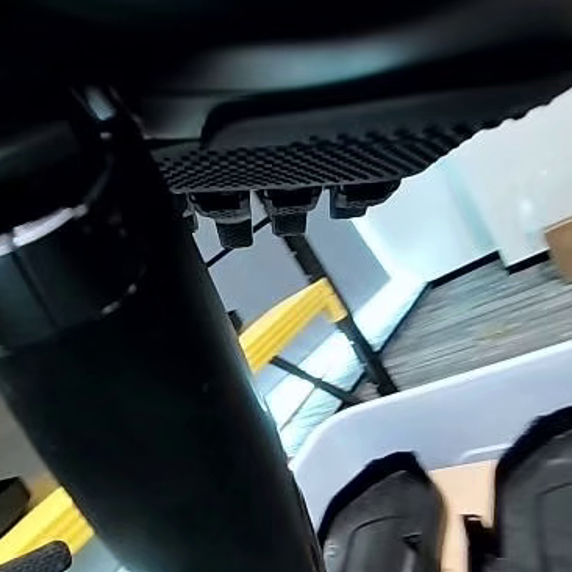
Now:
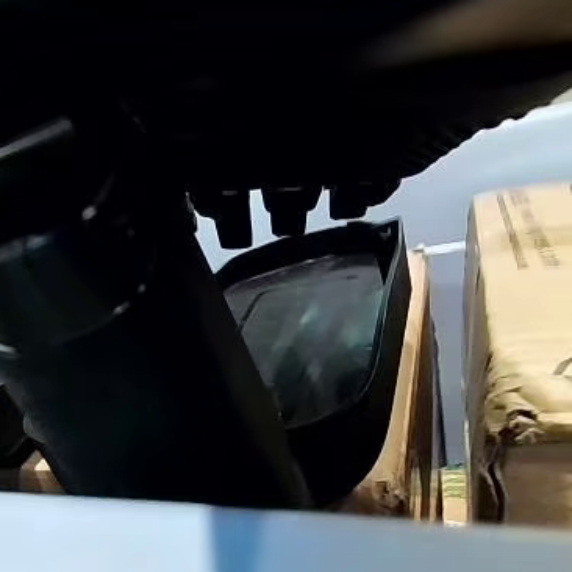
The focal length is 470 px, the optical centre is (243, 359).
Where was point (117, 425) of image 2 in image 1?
moved
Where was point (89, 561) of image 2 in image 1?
out of view
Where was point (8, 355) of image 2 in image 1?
on the gripper
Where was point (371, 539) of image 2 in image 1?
out of view
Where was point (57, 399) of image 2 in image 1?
on the gripper
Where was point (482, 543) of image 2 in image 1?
out of view
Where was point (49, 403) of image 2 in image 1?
on the gripper
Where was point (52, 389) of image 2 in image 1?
on the gripper
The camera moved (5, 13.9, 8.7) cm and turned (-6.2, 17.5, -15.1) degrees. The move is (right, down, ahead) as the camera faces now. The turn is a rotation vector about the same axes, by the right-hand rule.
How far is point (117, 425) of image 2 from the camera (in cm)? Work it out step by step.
In image 1: it moved, so can't triangulate
Depth ≈ 6.6 cm
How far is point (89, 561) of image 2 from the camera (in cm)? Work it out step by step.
In image 1: out of view, so can't triangulate
Depth ≈ 6.5 cm
